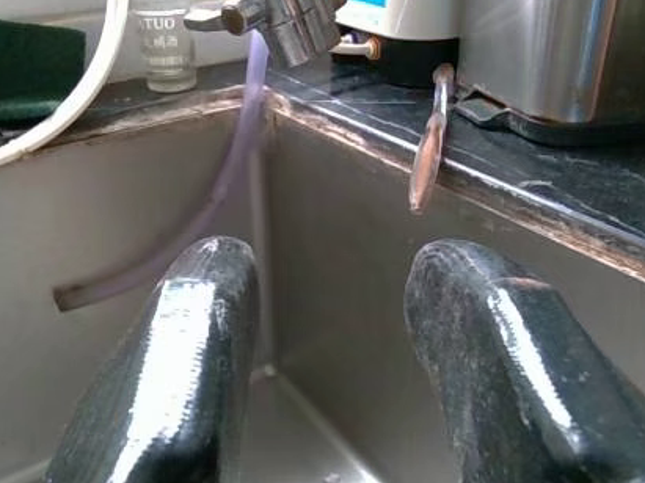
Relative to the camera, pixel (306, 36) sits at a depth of 26 cm.
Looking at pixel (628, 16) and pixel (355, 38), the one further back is pixel (355, 38).
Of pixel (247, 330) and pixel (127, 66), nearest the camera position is pixel (247, 330).
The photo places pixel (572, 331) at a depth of 7 cm.
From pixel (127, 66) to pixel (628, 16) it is 29 cm.
